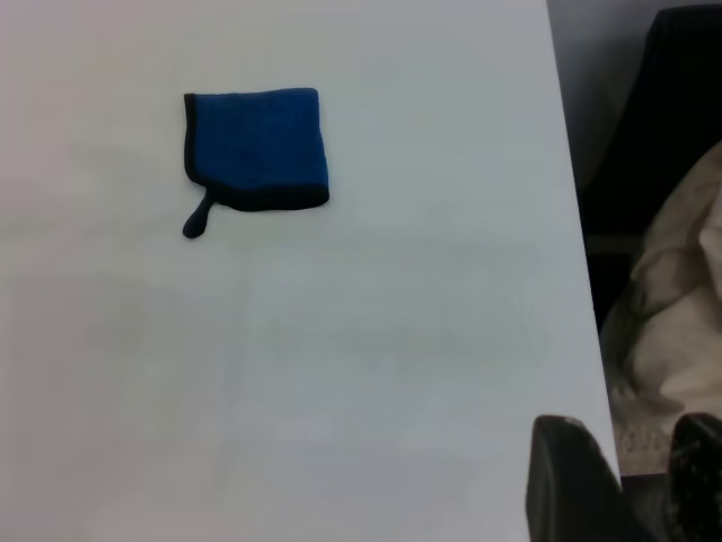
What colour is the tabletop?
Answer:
The tabletop is white.
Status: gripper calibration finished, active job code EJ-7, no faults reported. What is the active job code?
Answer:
EJ-7
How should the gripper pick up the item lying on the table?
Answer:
Pinch it gently by an edge or by the small loop at its corner, since it is soft and lies nearly flat.
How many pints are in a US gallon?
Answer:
8 pints
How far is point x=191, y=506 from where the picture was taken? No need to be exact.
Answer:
0.44 m.
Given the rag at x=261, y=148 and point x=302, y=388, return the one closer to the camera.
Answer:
Point x=302, y=388.
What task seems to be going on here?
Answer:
It looks like a cloth is being folded or picked up, though the photo alone doesn't make it certain.
